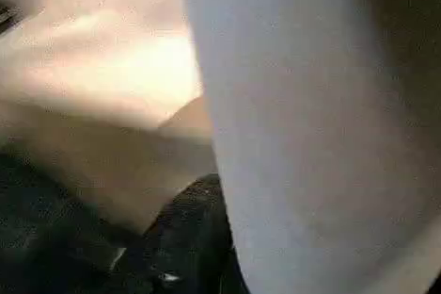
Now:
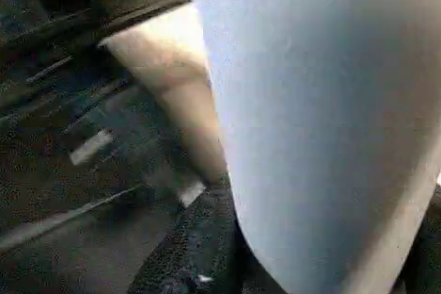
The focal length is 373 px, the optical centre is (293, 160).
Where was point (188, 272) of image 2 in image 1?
on the gripper
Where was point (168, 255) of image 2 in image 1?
on the gripper
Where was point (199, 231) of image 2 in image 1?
on the gripper
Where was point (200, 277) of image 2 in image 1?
on the gripper
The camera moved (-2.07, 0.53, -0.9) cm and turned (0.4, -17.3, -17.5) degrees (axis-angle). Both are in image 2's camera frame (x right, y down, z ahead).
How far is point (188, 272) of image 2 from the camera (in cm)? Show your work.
Same point in image 1: it moves with the camera, so can't triangulate
Depth ≈ 6.6 cm
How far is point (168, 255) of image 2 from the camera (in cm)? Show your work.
Same point in image 1: it moves with the camera, so can't triangulate
Depth ≈ 7.0 cm
